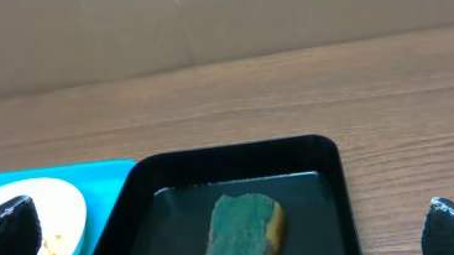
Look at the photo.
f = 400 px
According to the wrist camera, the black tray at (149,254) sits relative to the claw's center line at 195 mm down.
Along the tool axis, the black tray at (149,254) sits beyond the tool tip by 158 mm.
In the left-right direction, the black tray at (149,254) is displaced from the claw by 65 mm to the left.
